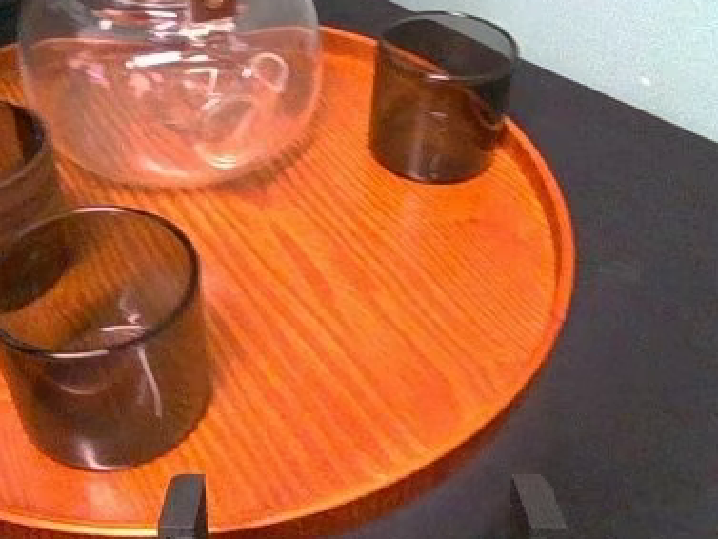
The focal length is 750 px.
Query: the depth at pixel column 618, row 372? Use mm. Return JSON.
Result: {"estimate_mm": 292}
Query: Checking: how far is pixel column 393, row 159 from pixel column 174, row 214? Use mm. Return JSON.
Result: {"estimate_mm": 108}
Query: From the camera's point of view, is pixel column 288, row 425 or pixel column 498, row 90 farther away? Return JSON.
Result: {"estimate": "pixel column 498, row 90"}
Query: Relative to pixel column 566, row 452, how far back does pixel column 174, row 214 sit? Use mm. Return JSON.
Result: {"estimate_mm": 74}
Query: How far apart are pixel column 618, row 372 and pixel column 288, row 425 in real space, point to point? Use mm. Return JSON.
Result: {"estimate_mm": 129}
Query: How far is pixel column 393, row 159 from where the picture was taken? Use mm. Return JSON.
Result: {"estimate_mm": 365}
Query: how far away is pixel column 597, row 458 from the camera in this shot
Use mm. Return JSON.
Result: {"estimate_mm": 264}
